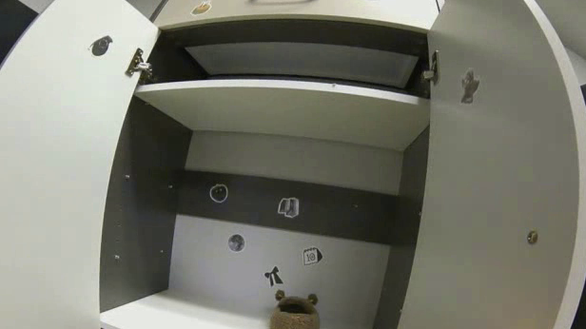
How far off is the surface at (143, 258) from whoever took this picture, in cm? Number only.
53.8

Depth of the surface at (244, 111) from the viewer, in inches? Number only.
22.6

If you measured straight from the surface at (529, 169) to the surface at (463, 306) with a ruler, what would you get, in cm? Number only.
13.4

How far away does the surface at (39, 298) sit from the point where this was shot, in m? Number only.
0.257

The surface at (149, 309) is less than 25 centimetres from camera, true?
No.

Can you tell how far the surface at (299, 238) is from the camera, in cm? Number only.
63.5

